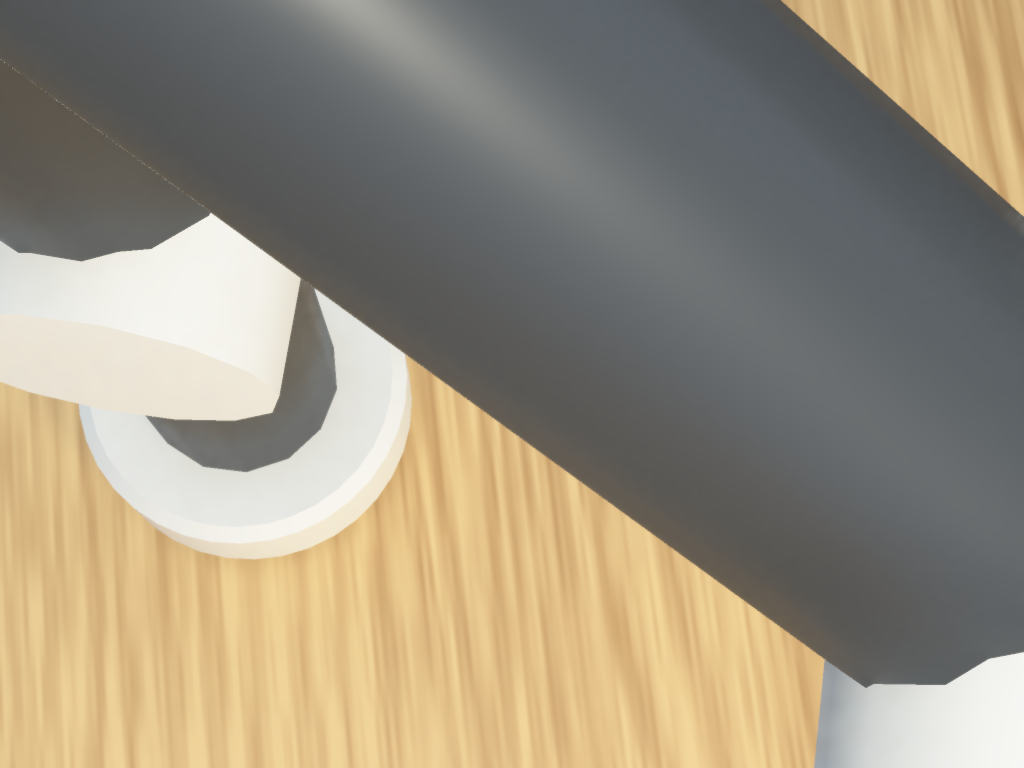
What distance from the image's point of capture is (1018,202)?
1.879 ft

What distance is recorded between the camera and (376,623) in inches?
21.16

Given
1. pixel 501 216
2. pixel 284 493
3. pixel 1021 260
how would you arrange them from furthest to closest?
pixel 284 493, pixel 1021 260, pixel 501 216

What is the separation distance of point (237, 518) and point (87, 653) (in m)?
0.069

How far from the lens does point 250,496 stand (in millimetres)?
512

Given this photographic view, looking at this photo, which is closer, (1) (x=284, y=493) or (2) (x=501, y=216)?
(2) (x=501, y=216)

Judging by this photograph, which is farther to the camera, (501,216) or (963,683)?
(963,683)

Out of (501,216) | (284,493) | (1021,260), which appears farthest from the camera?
(284,493)

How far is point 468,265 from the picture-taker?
6.88 inches

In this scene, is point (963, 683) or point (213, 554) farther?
point (213, 554)

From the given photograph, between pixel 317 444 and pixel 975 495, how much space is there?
343 mm

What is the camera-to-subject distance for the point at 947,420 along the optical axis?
18.5 cm

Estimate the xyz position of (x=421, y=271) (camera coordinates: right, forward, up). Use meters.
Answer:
(-0.009, 0.176, 0.011)

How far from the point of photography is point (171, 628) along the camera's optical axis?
0.537 metres

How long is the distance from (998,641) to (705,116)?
6.8 cm

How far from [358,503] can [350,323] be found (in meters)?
0.053

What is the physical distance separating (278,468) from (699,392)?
34.5 centimetres

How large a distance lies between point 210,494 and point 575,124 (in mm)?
360

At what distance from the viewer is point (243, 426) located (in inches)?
18.45

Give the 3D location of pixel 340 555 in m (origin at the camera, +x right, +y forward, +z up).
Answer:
(-0.052, 0.543, -0.052)

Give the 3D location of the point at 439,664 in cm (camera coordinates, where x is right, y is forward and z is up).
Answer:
(-2.1, 53.4, -8.3)

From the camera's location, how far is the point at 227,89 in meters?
0.166

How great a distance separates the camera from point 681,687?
53.3 centimetres
